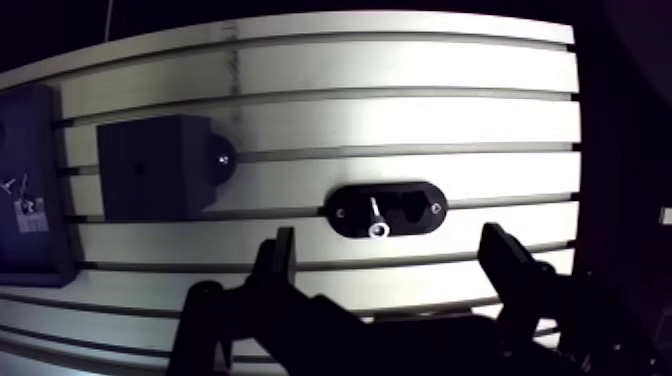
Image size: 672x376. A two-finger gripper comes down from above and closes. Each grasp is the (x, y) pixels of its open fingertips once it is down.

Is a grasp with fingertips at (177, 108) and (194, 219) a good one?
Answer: Yes

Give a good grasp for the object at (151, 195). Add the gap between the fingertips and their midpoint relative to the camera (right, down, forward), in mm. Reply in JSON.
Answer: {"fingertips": [[169, 109], [194, 219]], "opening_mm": 90, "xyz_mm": [-110, -21, 287]}

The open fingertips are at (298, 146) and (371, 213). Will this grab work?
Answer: No

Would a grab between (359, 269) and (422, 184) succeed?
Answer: No

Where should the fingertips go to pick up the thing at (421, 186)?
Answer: [[355, 179], [421, 251]]

